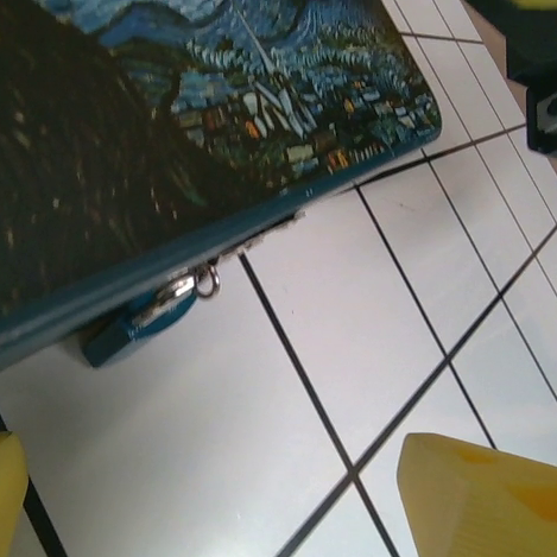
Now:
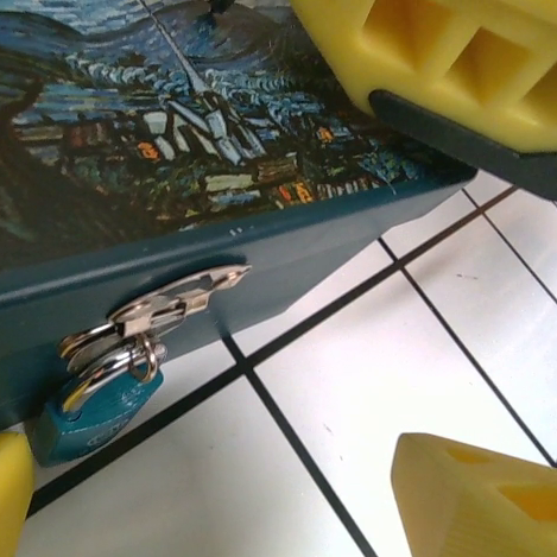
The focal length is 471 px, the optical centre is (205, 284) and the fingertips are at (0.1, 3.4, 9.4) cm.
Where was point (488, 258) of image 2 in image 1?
[425, 197]
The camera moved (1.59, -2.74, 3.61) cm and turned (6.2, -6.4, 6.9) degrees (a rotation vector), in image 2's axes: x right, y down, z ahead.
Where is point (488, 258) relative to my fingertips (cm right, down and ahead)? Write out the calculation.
Match in image 1: (425, 197)
Lens distortion: small
Without the rotation = (425, 197) rotated by (-6.2, 6.4, -6.9) degrees = (478, 215)
Parallax in y = 215 - 258 = -43 px
Pixels from centre = 215 - 284 = -69 px
Depth = (focal length · move down - pixels from centre · move ahead) / parallax = (471 · (-2.74) - (-69) · 3.61) / (-43) = (-1290.54 - (-249.09)) / (-43) = -1041.45 / (-43) = 24.2 cm
Right of the camera ≈ 14.7 cm
Down from the camera ≈ -1.3 cm
Offset = (right, down, depth) - fingertips = (14.7, -1.3, 24.2) - (0.1, 3.4, 9.4) = (14.6, -4.7, 14.8) cm
If I closed now, would that point be between the fingertips? no
